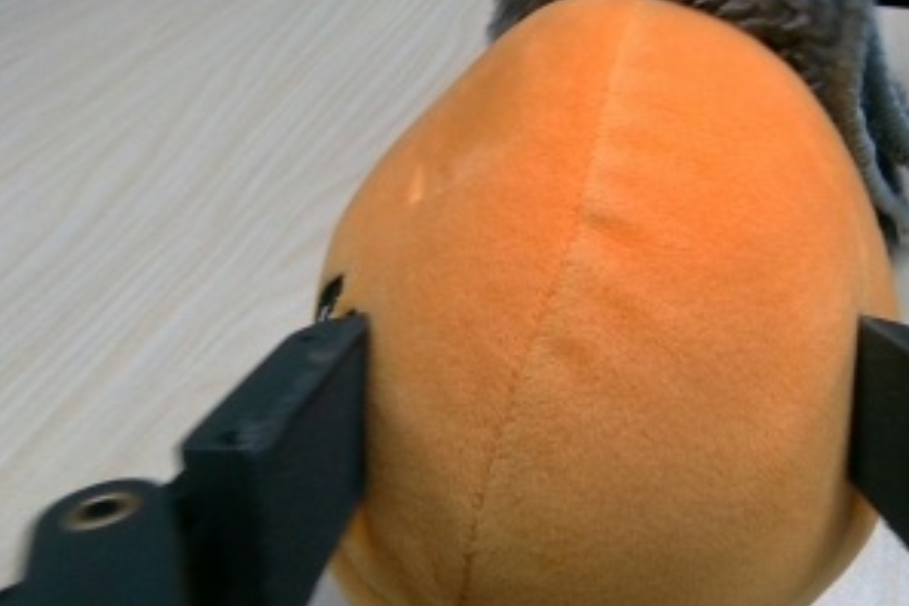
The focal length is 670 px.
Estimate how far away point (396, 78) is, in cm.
32.7
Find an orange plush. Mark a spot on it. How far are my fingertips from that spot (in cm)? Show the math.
Where the fingertips would meet: pixel (604, 356), depth ~ 11.4 cm
Orange plush: pixel (607, 264), depth ~ 7.9 cm
Forward = object depth - fingertip depth = 7.9 - 11.4 = -3.5 cm
Right of the fingertips ~ -0.3 cm
Down from the fingertips ~ -1.3 cm
Straight-line distance = sqrt(forward**2 + right**2 + down**2) = sqrt((-3.5)**2 + (-0.3)**2 + (-1.3)**2) = 3.7 cm
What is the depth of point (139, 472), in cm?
18.2
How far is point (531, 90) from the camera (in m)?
0.093
